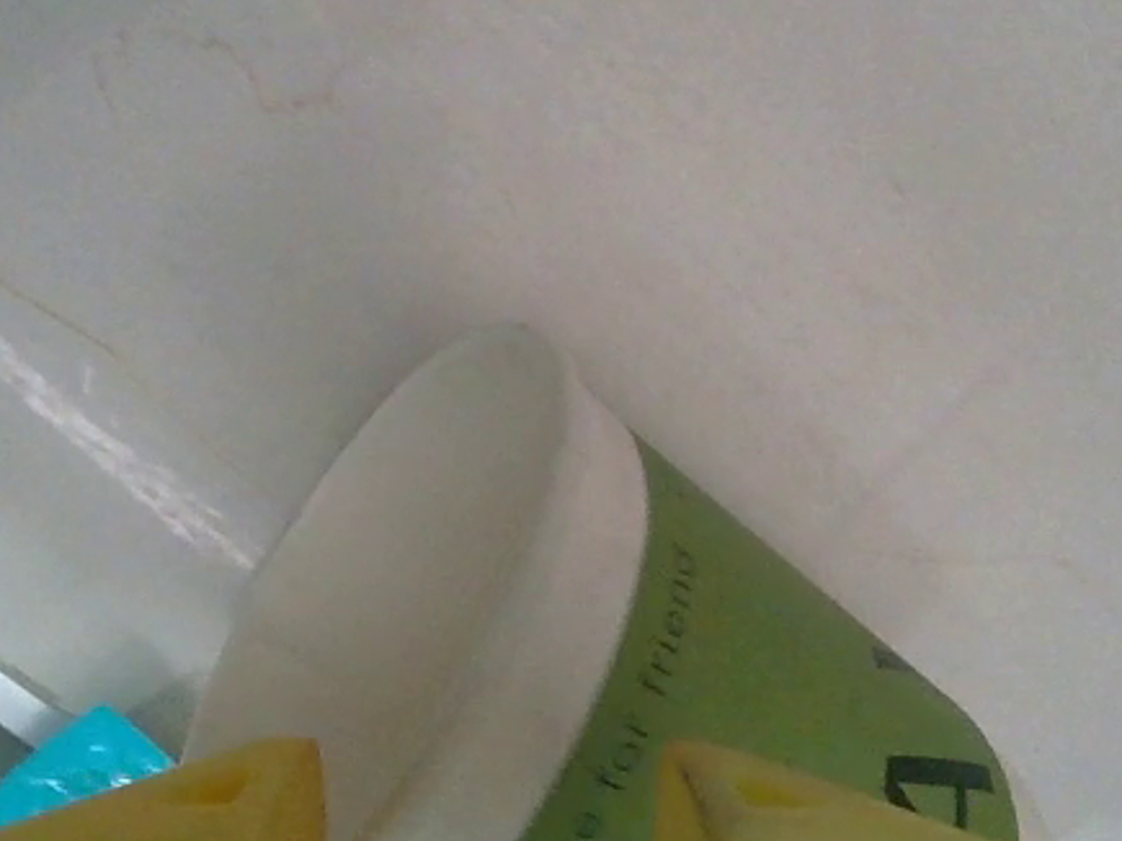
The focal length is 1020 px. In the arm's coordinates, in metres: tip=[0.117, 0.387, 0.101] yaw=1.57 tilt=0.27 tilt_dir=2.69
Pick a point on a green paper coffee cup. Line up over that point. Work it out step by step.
Green paper coffee cup: at (537, 700)
Where the gripper would land: (491, 790)
Offset right in the image ≈ 0.005 m
Offset up in the image ≈ 0.009 m
Image right, in the arm's axes = (cos(yaw), sin(yaw)) = (cos(1.57), sin(1.57)) = (0.001, 1.000)
Image up, in the arm's axes = (-sin(yaw), cos(yaw)) = (-1.000, 0.001)
Move = offset right × image right + offset up × image up = 0.005 × (0.001, 1.000) + 0.009 × (-1.000, 0.001) = (-0.009, 0.005) m
Target = tip + move = (0.117, 0.387) + (-0.009, 0.005) = (0.108, 0.392) m
Length of the move = √((-0.009)² + 0.005²) = 0.010 m
Lined up to begin with (within 0.02 m)? 0.010 < 0.02, so yes
